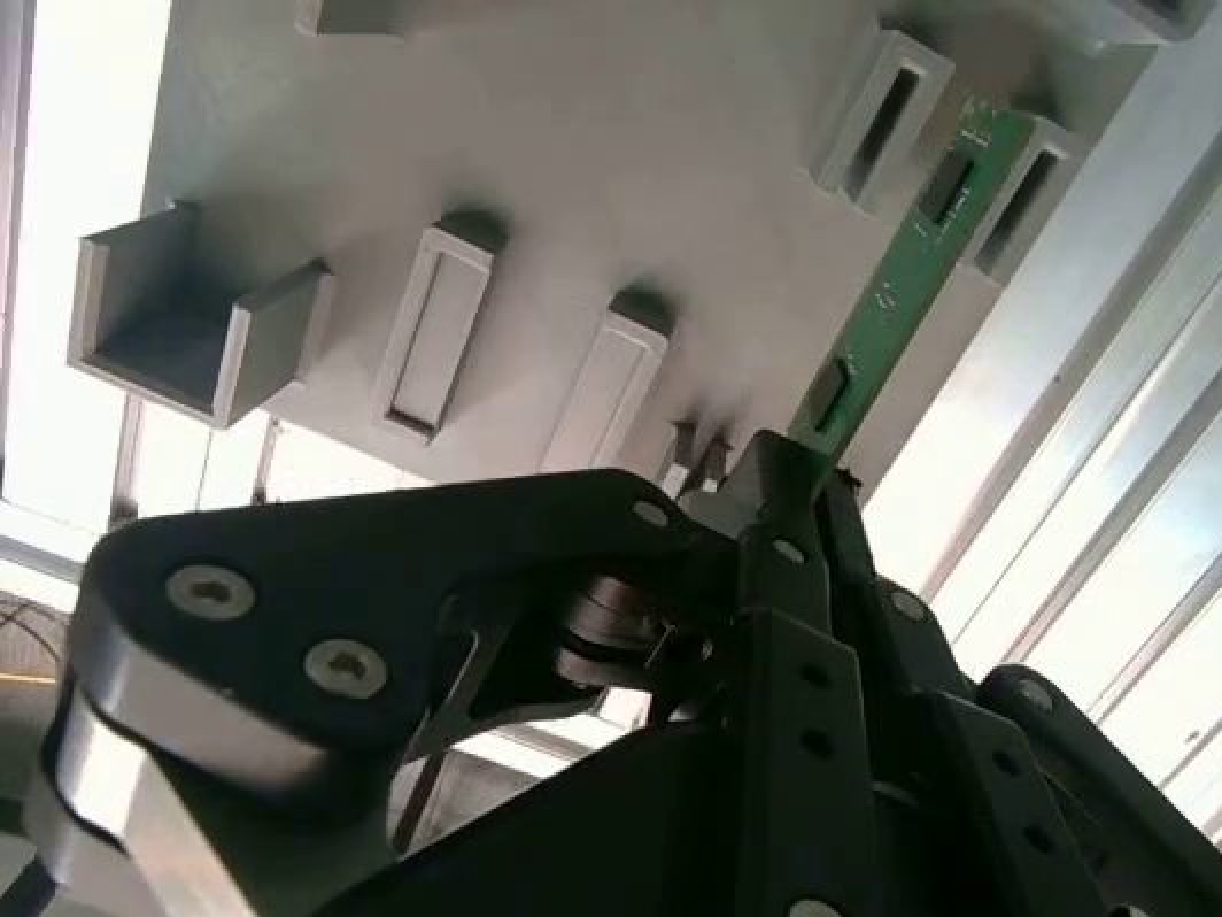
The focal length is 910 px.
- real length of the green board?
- Roughly 2.4in at its longest.
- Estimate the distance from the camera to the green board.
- I'd estimate 5.7in.
